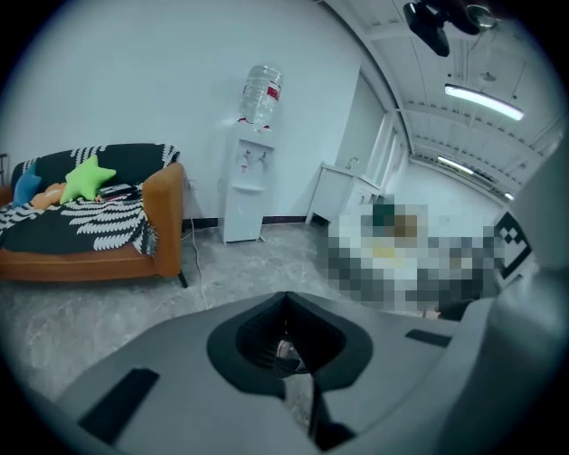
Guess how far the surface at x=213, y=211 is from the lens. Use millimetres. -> 1053
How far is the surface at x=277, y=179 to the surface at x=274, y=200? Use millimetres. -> 216
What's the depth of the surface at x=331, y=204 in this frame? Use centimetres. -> 147.4
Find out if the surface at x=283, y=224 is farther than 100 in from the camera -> no
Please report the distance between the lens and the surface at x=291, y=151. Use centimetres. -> 119.8
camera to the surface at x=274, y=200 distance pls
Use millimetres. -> 1378
